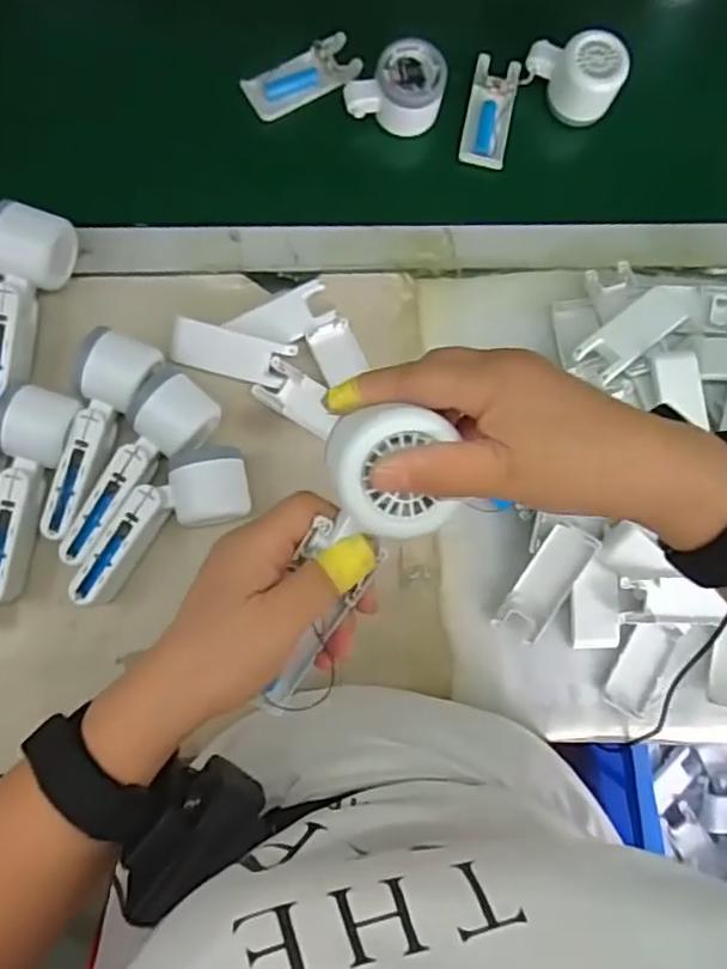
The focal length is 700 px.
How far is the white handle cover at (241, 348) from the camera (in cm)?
59.0
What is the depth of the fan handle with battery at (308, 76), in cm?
61.9
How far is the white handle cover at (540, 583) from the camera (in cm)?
57.9
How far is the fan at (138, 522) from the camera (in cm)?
55.8
